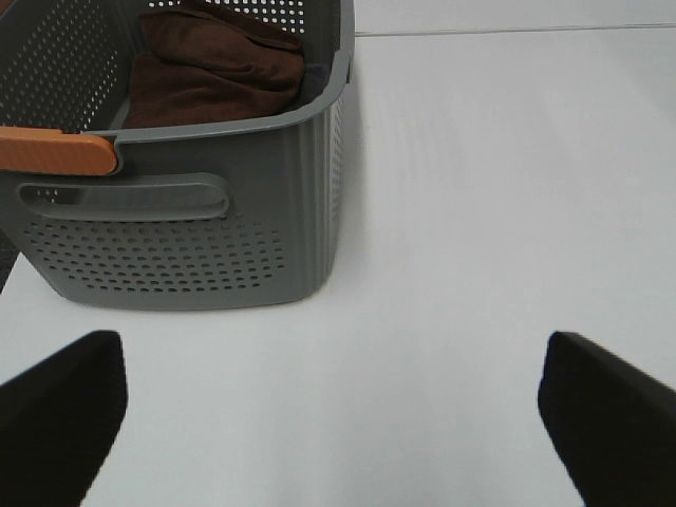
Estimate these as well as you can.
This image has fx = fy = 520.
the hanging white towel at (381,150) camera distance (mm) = no hanging white towel in this image
deeper of point (52,22) and the grey perforated basket at (211,211) = point (52,22)
the brown folded towel at (211,69) depth (from camera) (mm) = 489
